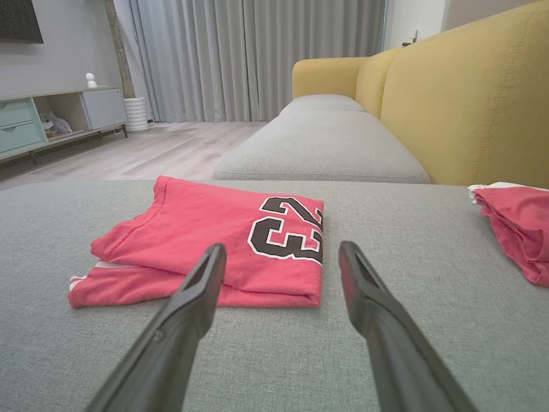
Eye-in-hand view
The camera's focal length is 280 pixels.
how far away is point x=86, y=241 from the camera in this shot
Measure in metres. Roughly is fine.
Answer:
It's 0.3 meters away.
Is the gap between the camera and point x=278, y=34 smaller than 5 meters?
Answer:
yes
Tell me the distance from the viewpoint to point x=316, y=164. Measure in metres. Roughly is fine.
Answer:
It's about 0.7 meters away.
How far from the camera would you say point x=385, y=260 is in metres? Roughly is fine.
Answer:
Somewhere near 0.3 meters.
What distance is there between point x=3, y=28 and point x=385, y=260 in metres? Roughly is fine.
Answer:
That's roughly 3.0 meters.
